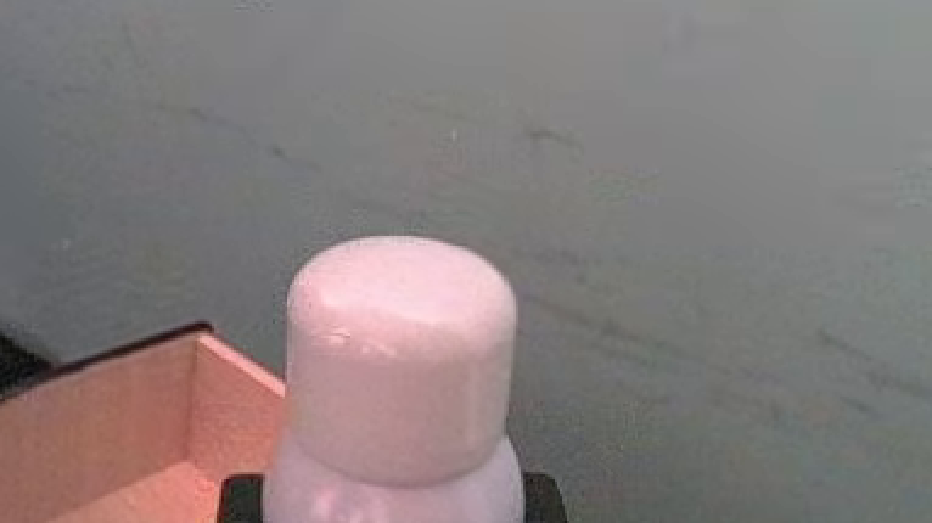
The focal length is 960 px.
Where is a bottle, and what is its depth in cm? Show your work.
Location: (390, 485)
Opposite edges: (266, 477), (519, 477)
Span in the image = 519 - 266 = 253 px
Real span ~ 3.8 cm
Depth = focal length * real span / span in the image = 960 * 3.8 / 253 = 14.4 cm
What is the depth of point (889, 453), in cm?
28.2
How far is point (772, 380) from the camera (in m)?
0.299
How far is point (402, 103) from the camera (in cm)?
36.7
